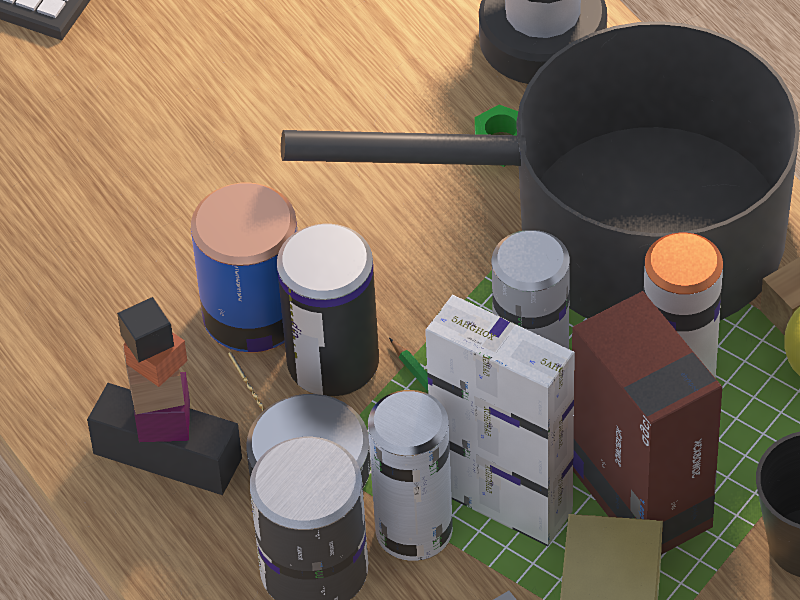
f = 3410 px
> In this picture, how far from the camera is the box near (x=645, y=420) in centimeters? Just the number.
220
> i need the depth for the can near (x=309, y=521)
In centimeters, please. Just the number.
222
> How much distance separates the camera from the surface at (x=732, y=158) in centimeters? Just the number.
254
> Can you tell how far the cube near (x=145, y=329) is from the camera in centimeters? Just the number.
226
